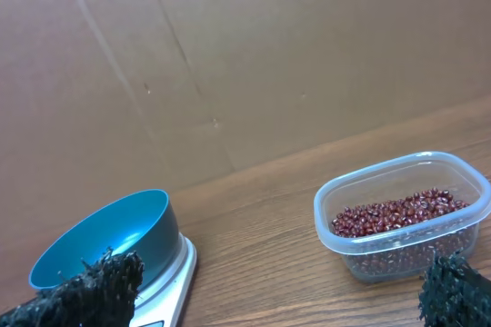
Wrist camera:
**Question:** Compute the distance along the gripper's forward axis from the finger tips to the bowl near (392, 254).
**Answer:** In the gripper's forward direction, the gap from the tips to the bowl near (392, 254) measures 5.2 in.

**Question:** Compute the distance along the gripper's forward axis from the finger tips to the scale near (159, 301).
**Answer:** In the gripper's forward direction, the gap from the tips to the scale near (159, 301) measures 6.7 in.

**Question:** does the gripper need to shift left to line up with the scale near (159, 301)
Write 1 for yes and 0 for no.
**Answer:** 1

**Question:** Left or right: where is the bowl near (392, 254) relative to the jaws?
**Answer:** Relative to the gripper, the bowl near (392, 254) is on the right.

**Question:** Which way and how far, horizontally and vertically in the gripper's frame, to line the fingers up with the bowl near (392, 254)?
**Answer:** To center the bowl near (392, 254) on the tool axis, the gripper moves 3.7 in right and 4.4 in down.

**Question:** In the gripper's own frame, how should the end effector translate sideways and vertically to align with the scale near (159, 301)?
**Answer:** In the gripper's own frame, pointing the fingers straight at the scale near (159, 301) calls for a shift of 5.8 in left and 8.6 in down.

